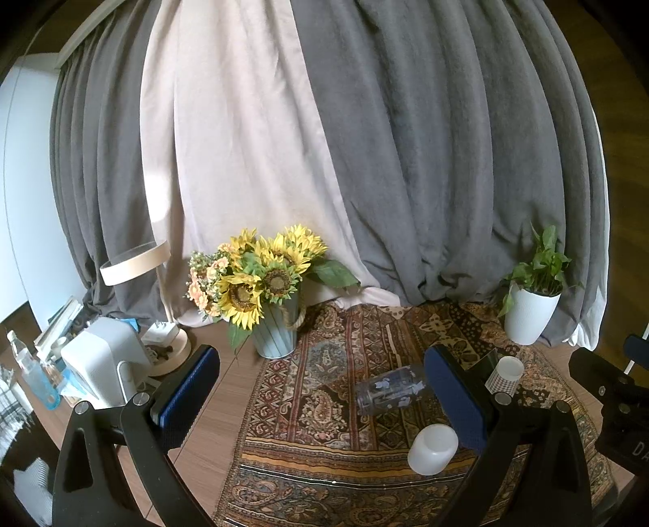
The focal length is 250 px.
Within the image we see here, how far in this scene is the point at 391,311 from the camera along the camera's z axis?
0.613 metres

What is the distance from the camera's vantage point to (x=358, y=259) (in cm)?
63.0

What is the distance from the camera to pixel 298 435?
348 millimetres

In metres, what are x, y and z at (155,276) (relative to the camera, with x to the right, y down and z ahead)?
(-0.558, 0.006, 0.704)

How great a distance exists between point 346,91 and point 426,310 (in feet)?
1.809

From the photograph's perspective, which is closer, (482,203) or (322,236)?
(482,203)

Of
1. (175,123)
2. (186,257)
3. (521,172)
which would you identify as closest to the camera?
(521,172)

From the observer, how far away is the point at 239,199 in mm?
519

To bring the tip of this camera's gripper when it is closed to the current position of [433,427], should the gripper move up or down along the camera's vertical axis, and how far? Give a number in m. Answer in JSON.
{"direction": "down", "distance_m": 0.177}

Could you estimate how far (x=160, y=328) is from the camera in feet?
1.823

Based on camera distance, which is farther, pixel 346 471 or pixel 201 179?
pixel 201 179

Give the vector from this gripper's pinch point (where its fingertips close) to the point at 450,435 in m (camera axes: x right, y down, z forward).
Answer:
(0.175, 0.183, 0.120)

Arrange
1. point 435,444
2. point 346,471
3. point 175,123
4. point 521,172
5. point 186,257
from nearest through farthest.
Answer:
point 435,444
point 346,471
point 521,172
point 175,123
point 186,257

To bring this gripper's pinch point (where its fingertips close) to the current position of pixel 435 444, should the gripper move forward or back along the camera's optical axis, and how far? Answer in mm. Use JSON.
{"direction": "forward", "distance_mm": 115}

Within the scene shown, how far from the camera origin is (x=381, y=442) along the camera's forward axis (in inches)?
12.57

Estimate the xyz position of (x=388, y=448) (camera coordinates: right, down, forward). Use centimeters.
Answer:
(10.4, 26.9, 30.6)

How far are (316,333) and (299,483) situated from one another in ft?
1.235

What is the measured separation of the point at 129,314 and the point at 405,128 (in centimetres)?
97.6

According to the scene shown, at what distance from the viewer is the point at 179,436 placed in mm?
63

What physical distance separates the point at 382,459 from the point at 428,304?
43.9cm

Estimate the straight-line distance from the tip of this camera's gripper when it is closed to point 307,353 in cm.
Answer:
43.7

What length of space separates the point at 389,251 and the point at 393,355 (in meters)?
0.232

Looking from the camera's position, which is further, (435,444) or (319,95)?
(319,95)

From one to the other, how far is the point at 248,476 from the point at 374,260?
55.5cm

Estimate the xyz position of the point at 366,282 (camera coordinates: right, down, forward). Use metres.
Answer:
(0.116, 0.019, 0.631)

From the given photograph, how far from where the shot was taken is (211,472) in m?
0.270

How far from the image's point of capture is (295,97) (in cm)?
45.0
